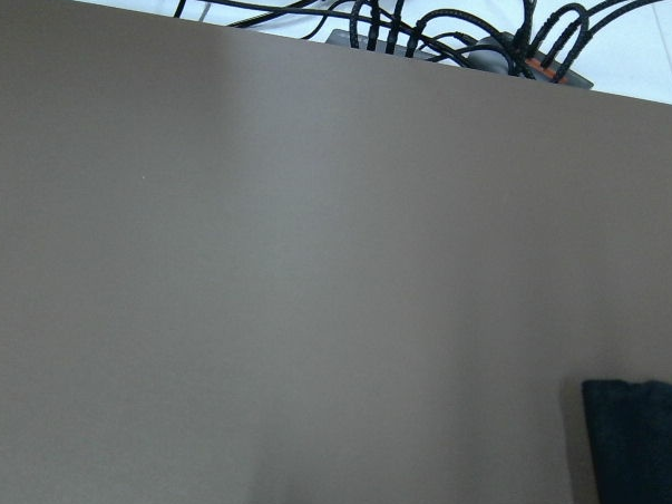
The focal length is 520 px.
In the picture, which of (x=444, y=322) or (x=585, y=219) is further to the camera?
(x=585, y=219)

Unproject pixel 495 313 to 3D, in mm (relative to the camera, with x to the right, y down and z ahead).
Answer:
(83, 32, 270)

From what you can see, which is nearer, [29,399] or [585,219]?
[29,399]

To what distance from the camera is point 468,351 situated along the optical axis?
258 millimetres

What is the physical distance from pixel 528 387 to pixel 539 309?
0.043 metres

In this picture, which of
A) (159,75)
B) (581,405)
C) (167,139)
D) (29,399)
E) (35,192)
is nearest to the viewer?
(29,399)

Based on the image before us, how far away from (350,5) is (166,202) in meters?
0.315

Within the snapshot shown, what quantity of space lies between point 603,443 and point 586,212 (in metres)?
0.131

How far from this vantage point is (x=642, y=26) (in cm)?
53.5

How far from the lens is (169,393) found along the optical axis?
0.235 m

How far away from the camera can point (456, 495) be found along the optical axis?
225 mm

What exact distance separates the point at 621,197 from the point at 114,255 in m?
0.292

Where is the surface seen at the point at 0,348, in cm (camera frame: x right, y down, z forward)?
(-15.4, 4.4, 23.6)

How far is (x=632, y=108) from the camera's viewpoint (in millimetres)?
350

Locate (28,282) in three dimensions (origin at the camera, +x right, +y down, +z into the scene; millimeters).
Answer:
(-151, 15, 252)

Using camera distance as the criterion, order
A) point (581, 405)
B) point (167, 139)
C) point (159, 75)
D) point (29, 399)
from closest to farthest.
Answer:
point (29, 399) → point (581, 405) → point (167, 139) → point (159, 75)

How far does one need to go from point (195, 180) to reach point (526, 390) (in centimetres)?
20.6

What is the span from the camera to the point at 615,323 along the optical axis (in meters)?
0.273

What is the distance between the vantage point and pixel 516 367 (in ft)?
0.842

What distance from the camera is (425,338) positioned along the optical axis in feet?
0.851

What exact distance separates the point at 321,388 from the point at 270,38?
0.238 m

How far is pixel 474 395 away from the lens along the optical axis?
24.8cm
